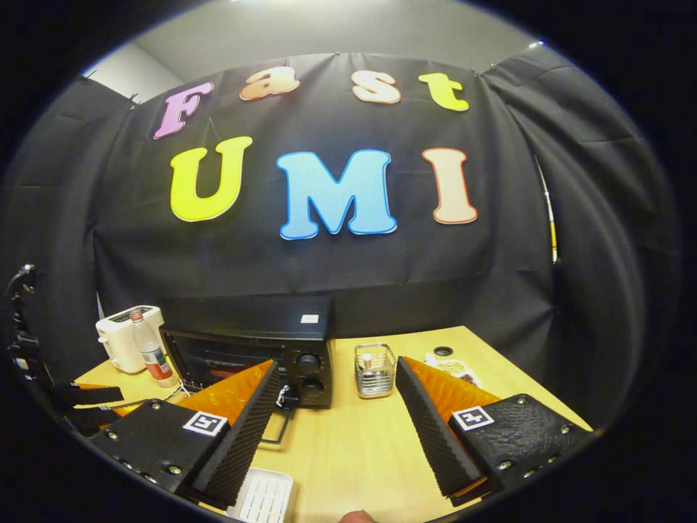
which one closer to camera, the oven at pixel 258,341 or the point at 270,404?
point at 270,404

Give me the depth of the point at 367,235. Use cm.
69.6

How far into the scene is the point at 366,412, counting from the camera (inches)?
13.7

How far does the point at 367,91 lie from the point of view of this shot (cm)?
66.8

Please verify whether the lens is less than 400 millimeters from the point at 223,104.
no

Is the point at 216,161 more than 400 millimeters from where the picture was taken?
yes

